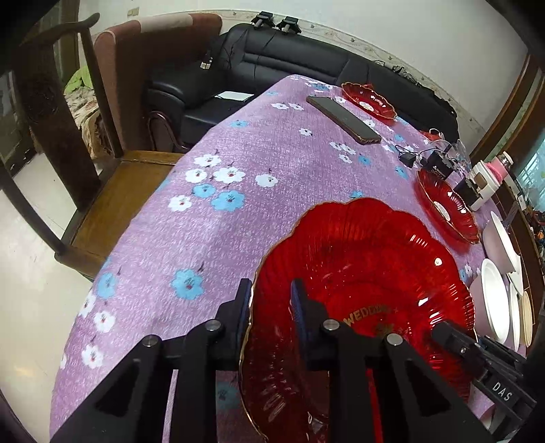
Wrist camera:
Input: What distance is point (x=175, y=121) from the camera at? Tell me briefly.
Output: Its depth is about 92.0 cm.
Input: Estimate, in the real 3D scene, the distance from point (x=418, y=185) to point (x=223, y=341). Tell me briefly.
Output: It comes to 34.1 cm.
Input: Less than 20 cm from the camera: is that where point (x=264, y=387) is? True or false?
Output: True
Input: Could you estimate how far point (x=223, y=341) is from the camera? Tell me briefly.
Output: I'd say 7.1 cm.
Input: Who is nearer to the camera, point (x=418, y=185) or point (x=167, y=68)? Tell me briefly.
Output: It looks like point (x=418, y=185) is nearer.
